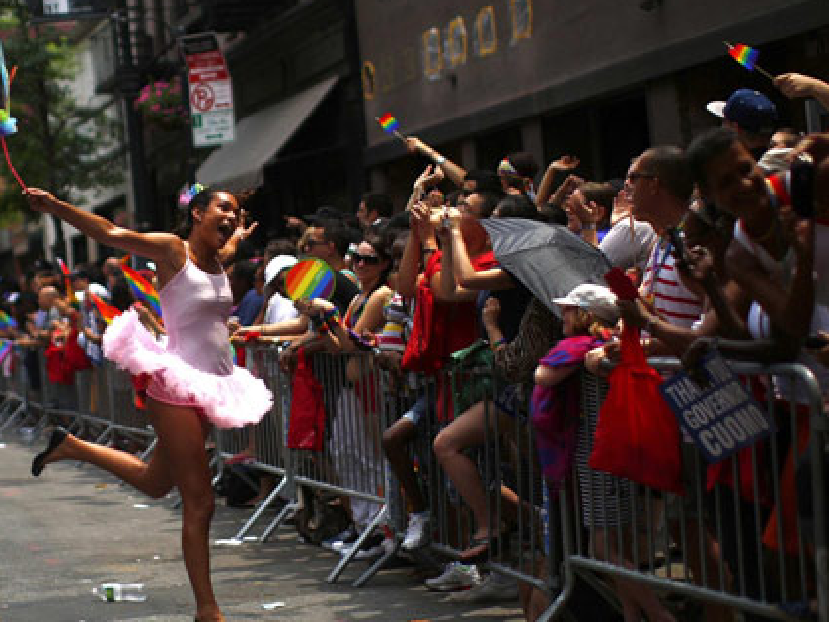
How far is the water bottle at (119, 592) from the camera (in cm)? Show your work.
Edges: (92, 592), (144, 592)
Physical size ≈ 28.3 cm
Size in pixels = 144 − 92 = 52 px
Focal length ≈ 1710 px
Depth = focal length × physical size / size in pixels = 1710 × 28.3 / 52 = 930.6 cm
